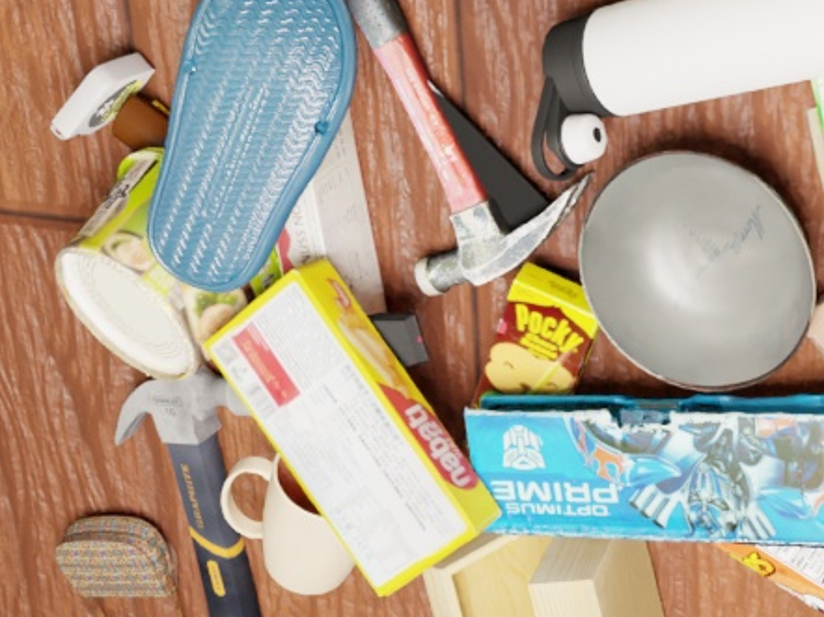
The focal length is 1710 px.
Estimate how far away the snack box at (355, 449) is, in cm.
108.0
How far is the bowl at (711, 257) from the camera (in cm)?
103.0
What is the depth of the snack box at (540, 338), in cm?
112.0
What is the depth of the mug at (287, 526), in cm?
122.1
